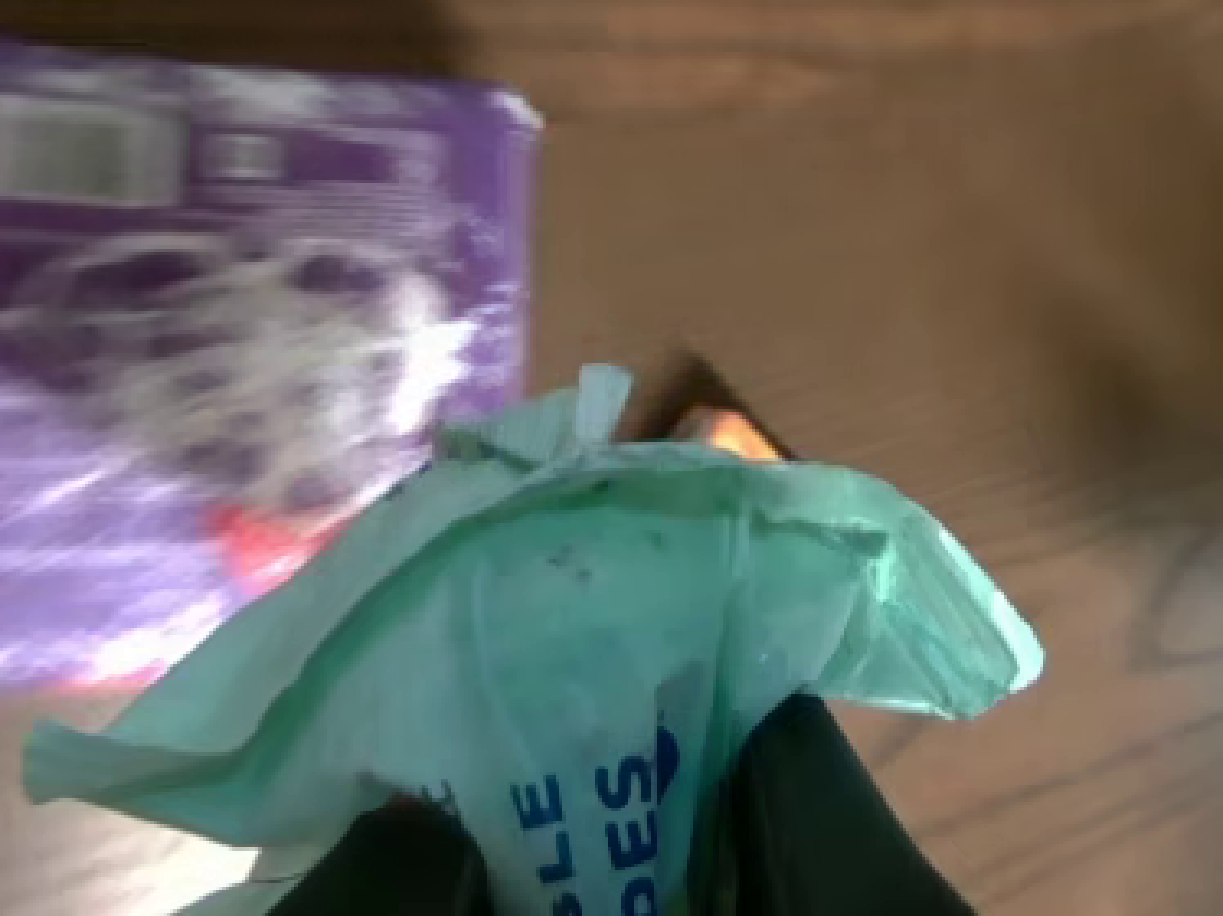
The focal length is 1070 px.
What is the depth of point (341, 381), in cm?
20.8
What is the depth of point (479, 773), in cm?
6.9
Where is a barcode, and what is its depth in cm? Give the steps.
Position in the image: (44, 148)
Opposite edges: (64, 199), (70, 101)
Apparent size = √((70 − 64)² + (199 − 101)²) = 98 px
True size ≈ 1.8 cm
Distance = focal length × true size ÷ apparent size = 1070 × 1.8 ÷ 98 = 19.7 cm
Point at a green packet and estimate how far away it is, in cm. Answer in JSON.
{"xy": [524, 659], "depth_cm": 7.7}
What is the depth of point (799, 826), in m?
0.062
